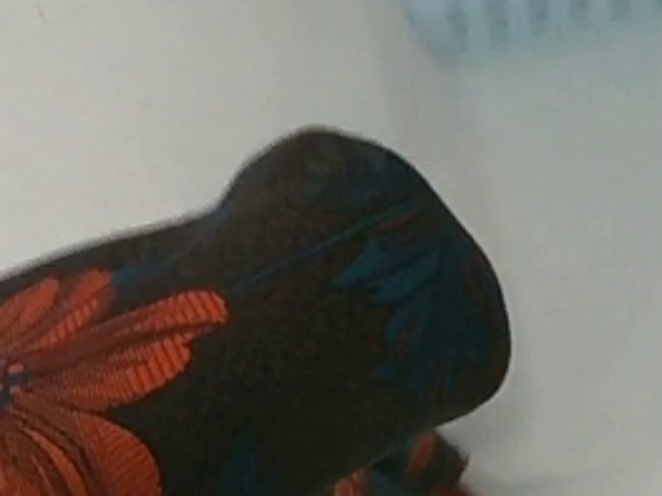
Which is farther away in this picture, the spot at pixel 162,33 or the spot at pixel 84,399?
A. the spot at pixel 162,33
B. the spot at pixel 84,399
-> A. the spot at pixel 162,33
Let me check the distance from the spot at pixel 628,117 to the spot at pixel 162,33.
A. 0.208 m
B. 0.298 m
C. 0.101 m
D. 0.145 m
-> A. 0.208 m
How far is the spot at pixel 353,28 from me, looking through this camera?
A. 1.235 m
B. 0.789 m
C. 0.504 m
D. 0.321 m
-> C. 0.504 m
